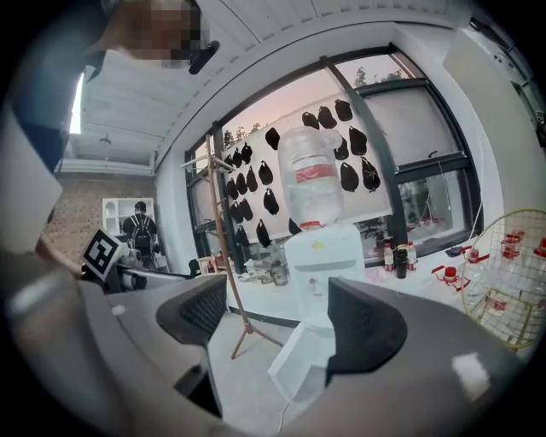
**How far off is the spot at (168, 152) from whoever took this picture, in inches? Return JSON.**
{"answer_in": 79.3}

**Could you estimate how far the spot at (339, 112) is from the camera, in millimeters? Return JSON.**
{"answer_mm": 930}

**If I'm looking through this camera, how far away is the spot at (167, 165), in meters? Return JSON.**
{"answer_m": 2.021}

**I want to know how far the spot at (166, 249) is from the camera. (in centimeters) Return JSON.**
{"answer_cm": 220.6}

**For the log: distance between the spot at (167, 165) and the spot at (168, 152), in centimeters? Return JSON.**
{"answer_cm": 28.0}

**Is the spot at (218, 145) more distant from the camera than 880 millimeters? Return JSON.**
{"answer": true}

